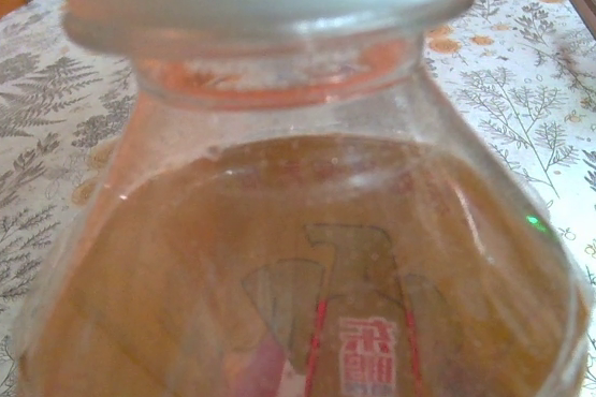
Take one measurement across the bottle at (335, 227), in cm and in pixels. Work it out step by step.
Actual size ≈ 28.4 cm
Edge pixels: (71, 227), (551, 227)
Size in pixels = 551 − 71 = 480 px
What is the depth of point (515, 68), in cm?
36.3
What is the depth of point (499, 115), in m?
0.314
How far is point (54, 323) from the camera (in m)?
0.210
